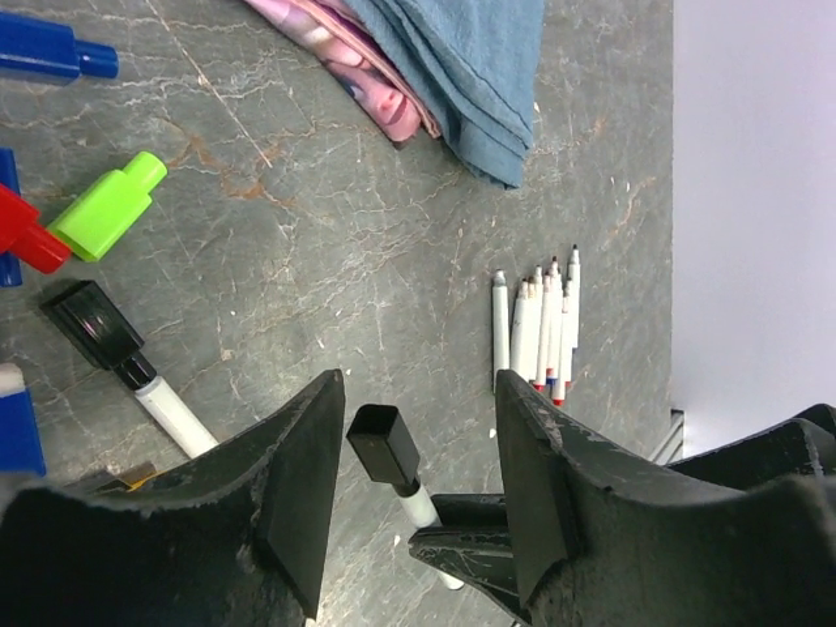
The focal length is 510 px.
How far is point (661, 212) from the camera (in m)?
0.619
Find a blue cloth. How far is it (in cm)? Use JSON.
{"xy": [465, 52], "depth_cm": 21.8}
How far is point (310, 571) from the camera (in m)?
0.102
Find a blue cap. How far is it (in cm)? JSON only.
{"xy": [9, 267], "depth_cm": 12.4}
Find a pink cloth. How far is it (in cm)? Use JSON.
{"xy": [323, 26], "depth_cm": 19.0}
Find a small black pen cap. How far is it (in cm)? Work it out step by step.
Pixel: (379, 436)
Endpoints: (362, 463), (410, 439)
Size in pixels = √((410 − 362)² + (463 − 439)²) = 54 px
Physical size ≈ 1.5 cm
Distance from the camera = focal length × physical size ÷ size in pixels = 510 × 1.5 ÷ 54 = 14.2 cm
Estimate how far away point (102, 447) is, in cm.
15.0
